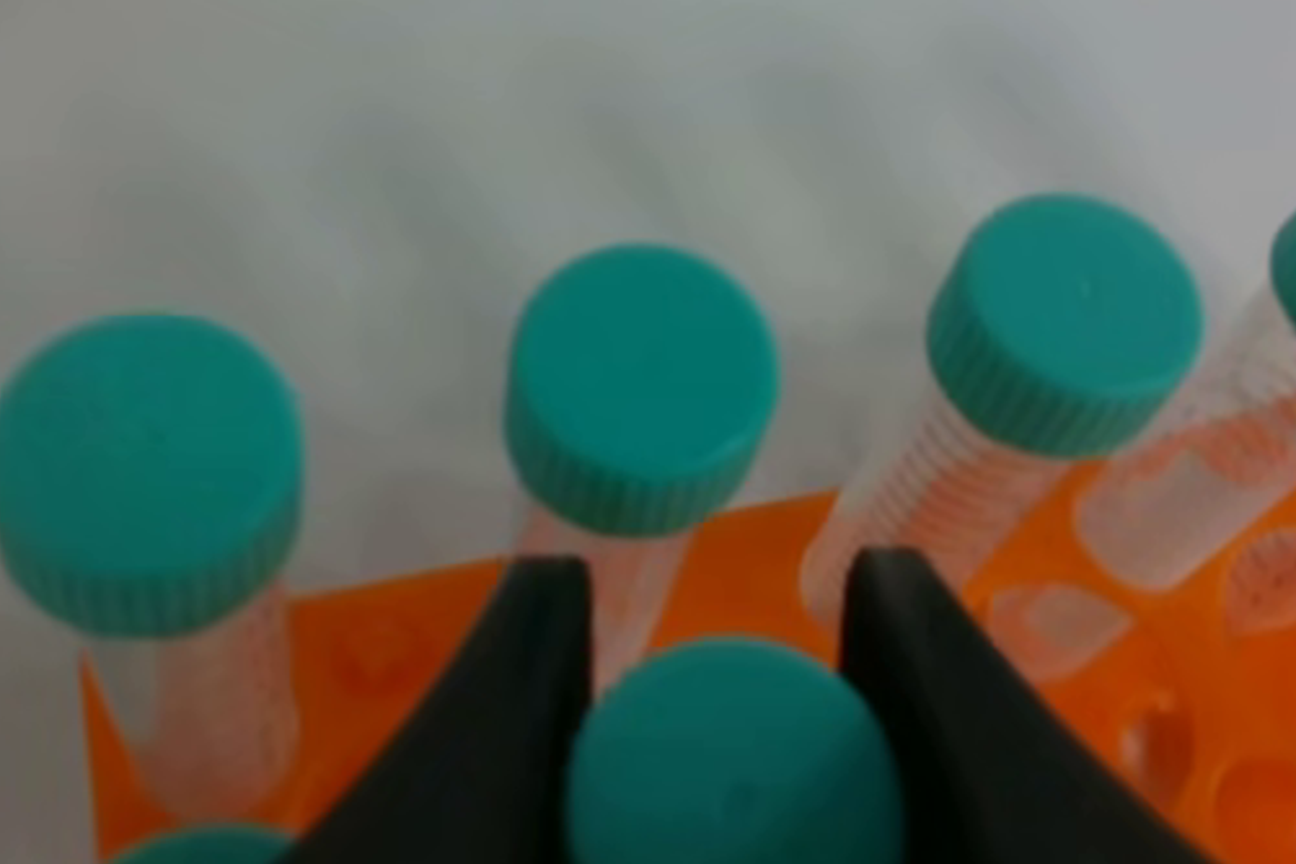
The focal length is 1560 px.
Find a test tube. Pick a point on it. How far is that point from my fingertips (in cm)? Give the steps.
Where the fingertips would meet: at (718, 663), depth ≈ 12.4 cm
Test tube: at (733, 774), depth ≈ 9.5 cm
Ahead = object depth − fingertip depth = 9.5 − 12.4 = -2.9 cm
Right of the fingertips ≈ 0.0 cm
Down from the fingertips ≈ 0.0 cm
Straight-line distance = √(ahead² + right² + down²) = √((-2.9)² + 0.0² + 0.0²) = 2.9 cm
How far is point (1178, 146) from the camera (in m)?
0.31
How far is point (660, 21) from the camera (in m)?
0.31
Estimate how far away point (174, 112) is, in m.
0.27
